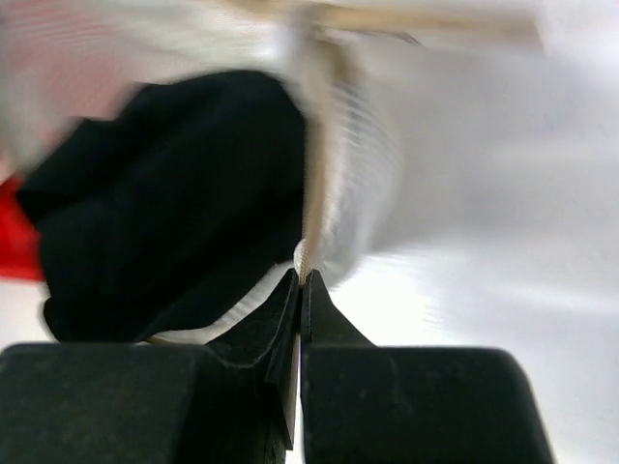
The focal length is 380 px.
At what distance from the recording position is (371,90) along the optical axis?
0.914ft

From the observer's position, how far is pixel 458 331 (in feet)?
0.841

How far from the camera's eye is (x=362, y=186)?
266mm

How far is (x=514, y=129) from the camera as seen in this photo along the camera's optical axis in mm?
238

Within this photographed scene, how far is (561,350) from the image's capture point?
0.229m

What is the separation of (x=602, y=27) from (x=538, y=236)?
0.409ft

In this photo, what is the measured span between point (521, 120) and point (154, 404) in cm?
26.3

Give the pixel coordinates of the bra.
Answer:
(164, 209)

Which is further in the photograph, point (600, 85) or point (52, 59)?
point (52, 59)

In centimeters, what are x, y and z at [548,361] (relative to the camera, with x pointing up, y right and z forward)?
(-8.1, 14.3, 23.2)

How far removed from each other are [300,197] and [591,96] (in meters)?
0.185

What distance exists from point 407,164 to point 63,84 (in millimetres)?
424

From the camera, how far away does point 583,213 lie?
8.76 inches

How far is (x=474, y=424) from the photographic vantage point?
3.0 centimetres

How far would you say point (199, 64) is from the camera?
35.4cm

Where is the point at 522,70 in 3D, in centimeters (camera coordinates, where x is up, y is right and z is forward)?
(10.0, 12.8, 23.5)

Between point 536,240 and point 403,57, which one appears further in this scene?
point 403,57

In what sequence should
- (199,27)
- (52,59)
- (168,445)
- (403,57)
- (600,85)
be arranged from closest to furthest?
1. (168,445)
2. (600,85)
3. (403,57)
4. (199,27)
5. (52,59)
